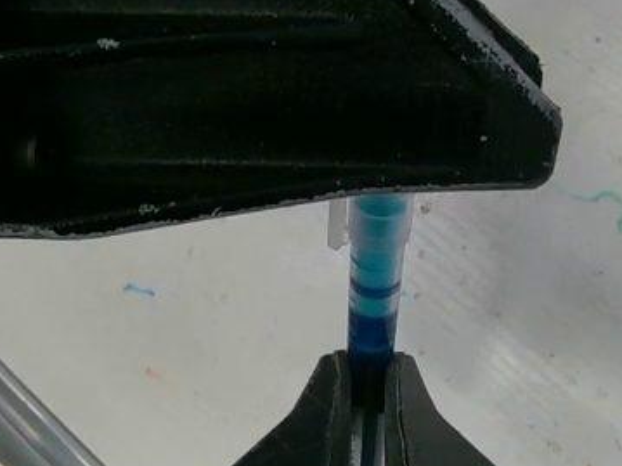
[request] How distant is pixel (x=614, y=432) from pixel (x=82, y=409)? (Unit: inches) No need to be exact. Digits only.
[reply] 9
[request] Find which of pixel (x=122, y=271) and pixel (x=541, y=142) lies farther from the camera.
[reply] pixel (x=122, y=271)
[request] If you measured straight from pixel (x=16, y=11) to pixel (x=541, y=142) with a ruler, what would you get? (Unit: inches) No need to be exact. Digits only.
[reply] 3
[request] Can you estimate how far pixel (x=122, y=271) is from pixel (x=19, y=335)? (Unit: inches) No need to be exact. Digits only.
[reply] 3
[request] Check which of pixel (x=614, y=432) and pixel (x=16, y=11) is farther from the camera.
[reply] pixel (x=614, y=432)
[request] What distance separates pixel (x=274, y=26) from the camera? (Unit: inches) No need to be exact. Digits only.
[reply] 3
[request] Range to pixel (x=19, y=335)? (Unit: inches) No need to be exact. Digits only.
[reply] 13
